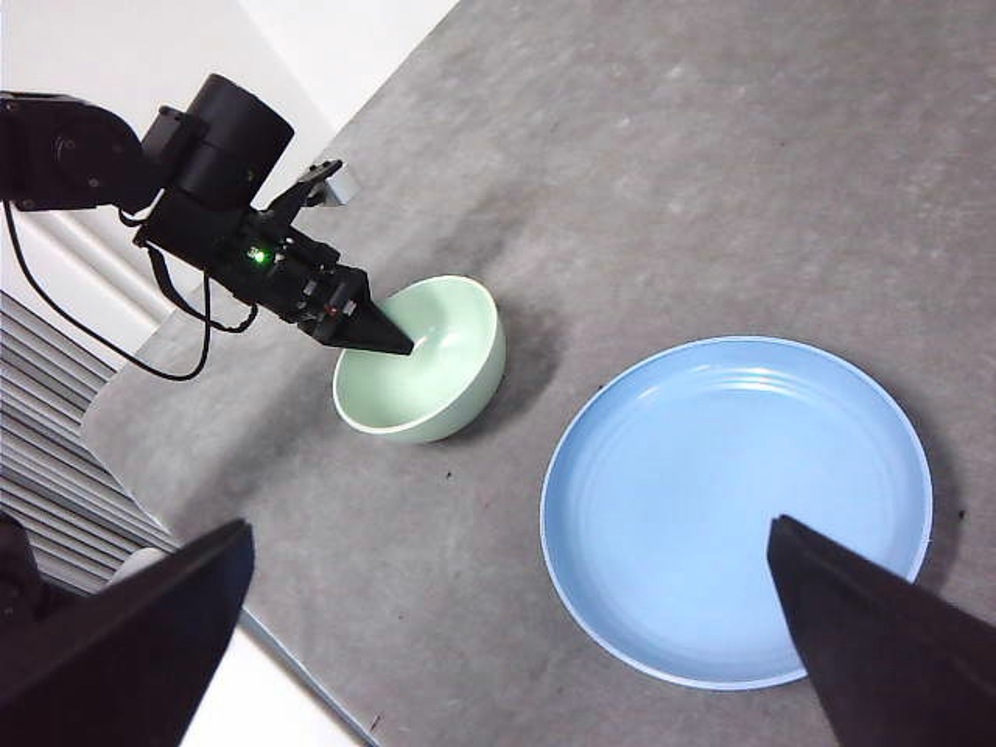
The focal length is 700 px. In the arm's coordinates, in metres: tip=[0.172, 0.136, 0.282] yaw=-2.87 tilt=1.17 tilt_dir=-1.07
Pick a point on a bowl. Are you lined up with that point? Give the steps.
Bowl: at (427, 366)
Going straight down, the gripper lands: below the picture
Gap right in the picture ≈ -0.191 m
Gap up in the picture ≈ 0.309 m
Picture right, in the arm's axes = (cos(yaw), sin(yaw)) = (cos(-2.87), sin(-2.87)) = (-0.963, -0.268)
Picture up, in the arm's axes = (-sin(yaw), cos(yaw)) = (0.268, -0.963)
Move = gap right × picture right + gap up × picture up = -0.191 × (-0.963, -0.268) + 0.309 × (0.268, -0.963) = (0.267, -0.246) m
Target = tip + move = (0.172, 0.136) + (0.267, -0.246) = (0.439, -0.110) m
Length of the move = √(0.267² + (-0.246)²) = 0.363 m
Lined up (within 0.02 m)? 0.363 ≥ 0.02, so no
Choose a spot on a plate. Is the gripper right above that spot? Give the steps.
Plate: at (739, 506)
Going straight down, the gripper lands: below the picture
Gap right in the picture ≈ 0.009 m
Gap up in the picture ≈ 0.142 m
Picture right, in the arm's axes = (cos(yaw), sin(yaw)) = (cos(-2.87), sin(-2.87)) = (-0.963, -0.268)
Picture up, in the arm's axes = (-sin(yaw), cos(yaw)) = (0.268, -0.963)
Move = gap right × picture right + gap up × picture up = 0.009 × (-0.963, -0.268) + 0.142 × (0.268, -0.963) = (0.029, -0.139) m
Target = tip + move = (0.172, 0.136) + (0.029, -0.139) = (0.201, -0.003) m
Length of the move = √(0.029² + (-0.139)²) = 0.142 m
Lined up (within 0.02 m)? 0.142 ≥ 0.02, so no
